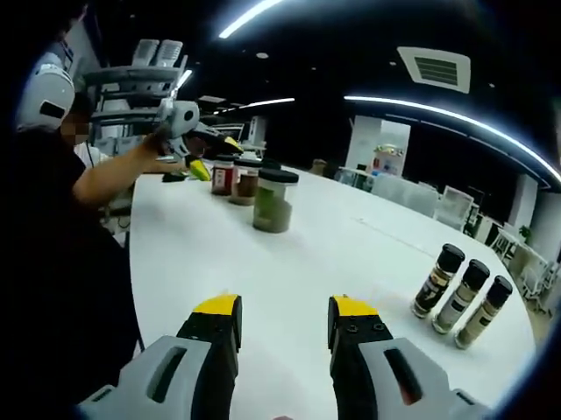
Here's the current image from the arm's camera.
Distance from the spot at <323, 192> to the spot at <344, 237>?
a. 42.5 centimeters b. 77.8 centimeters

a

From where this photo was taken, how far away is the spot at <237, 277>?
a. 11.7 centimeters b. 96.1 centimeters c. 23.6 centimeters d. 47.6 centimeters

c

Quick one: the spot at <323, 192> nearer the lens than the spot at <229, 288>?
a. No b. Yes

a

Depth of the spot at <344, 237> from the viewer?
a. 41.5 centimeters b. 78.7 centimeters c. 21.9 centimeters

a

distance from camera to the spot at <142, 150>?
a. 14.8 centimeters b. 30.1 centimeters

b

